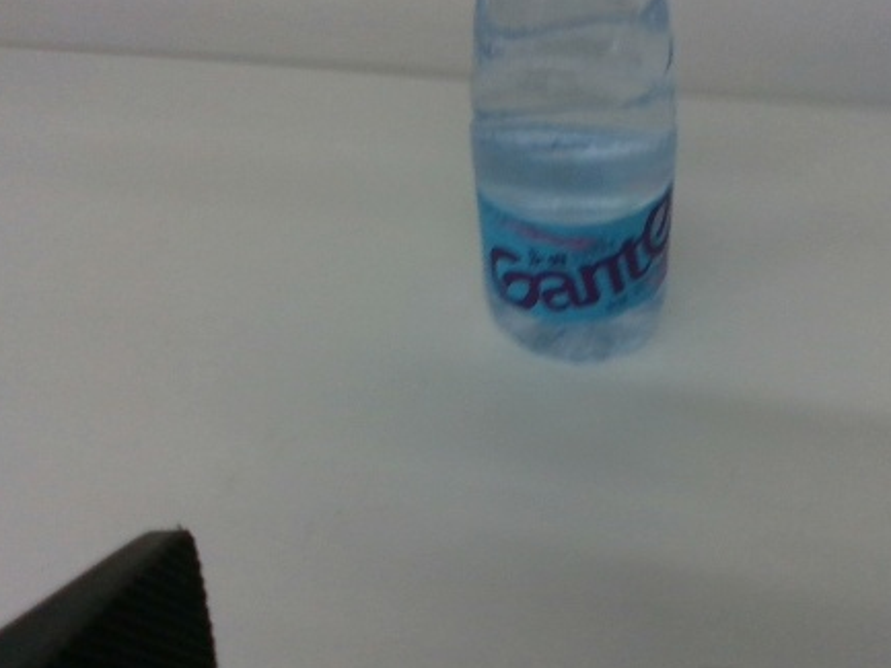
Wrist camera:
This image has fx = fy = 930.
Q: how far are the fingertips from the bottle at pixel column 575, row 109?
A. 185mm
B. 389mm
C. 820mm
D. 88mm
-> A
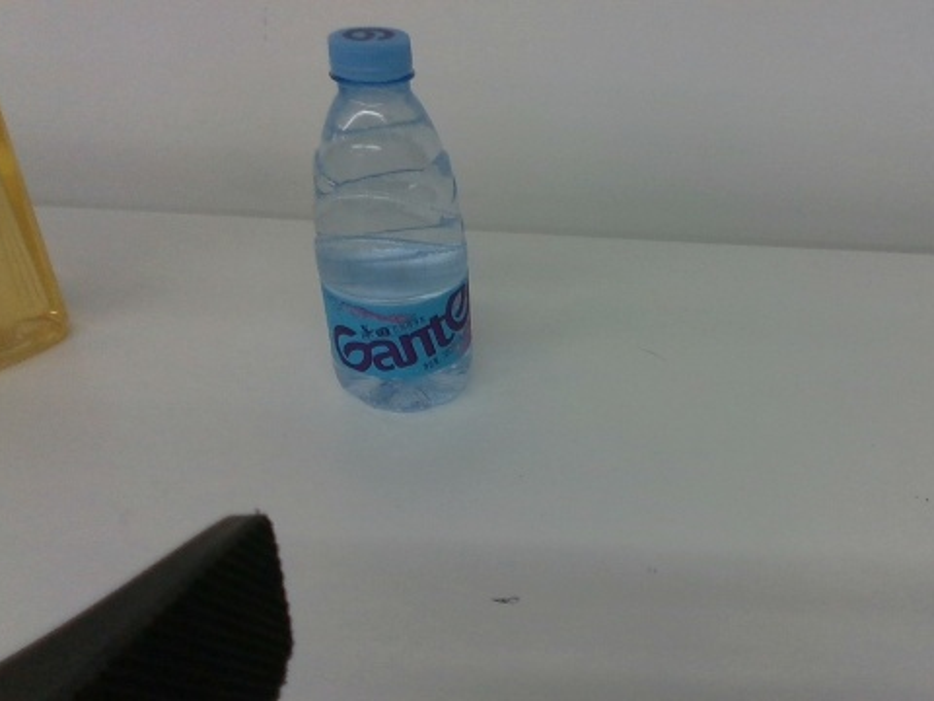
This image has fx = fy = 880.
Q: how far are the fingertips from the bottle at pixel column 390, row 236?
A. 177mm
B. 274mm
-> B
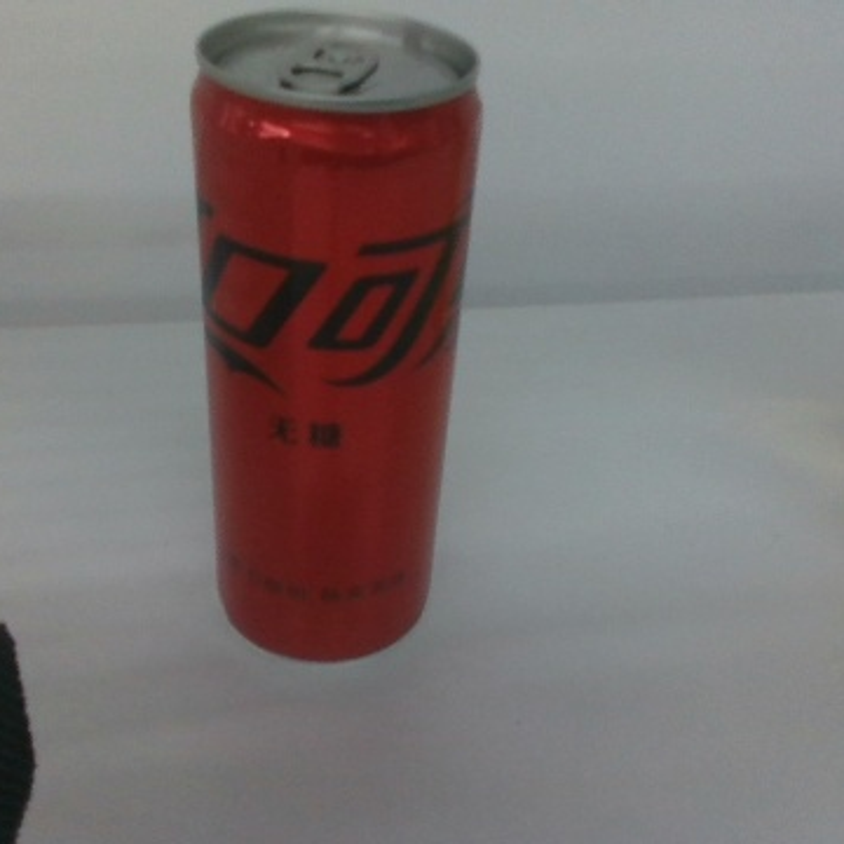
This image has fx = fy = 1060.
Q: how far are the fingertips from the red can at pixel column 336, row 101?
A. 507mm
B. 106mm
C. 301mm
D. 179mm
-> B
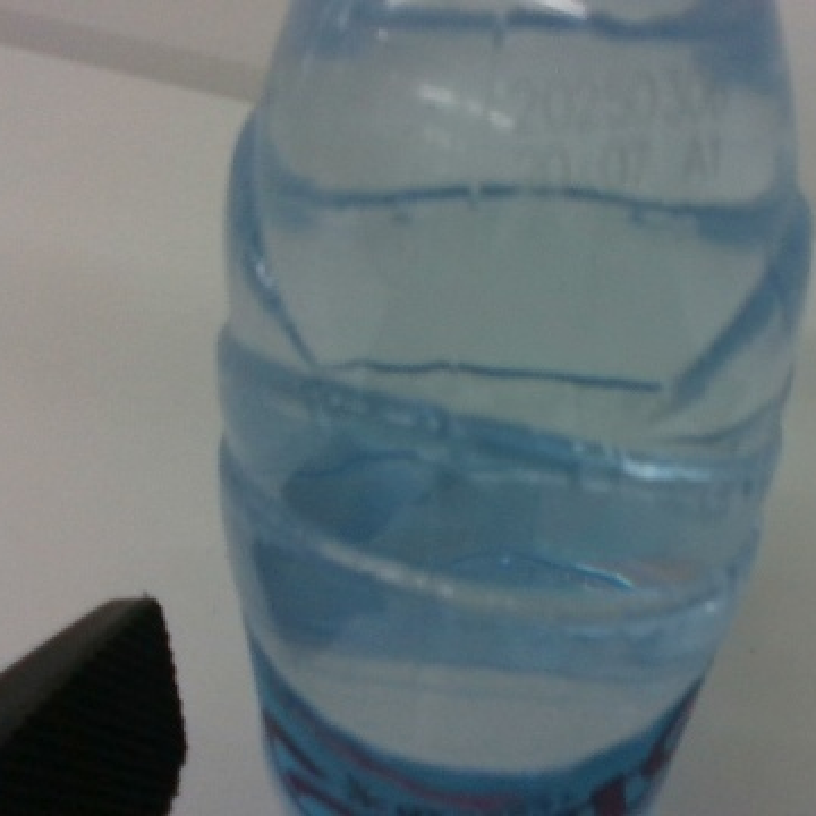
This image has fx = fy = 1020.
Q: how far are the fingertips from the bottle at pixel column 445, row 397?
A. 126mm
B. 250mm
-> A
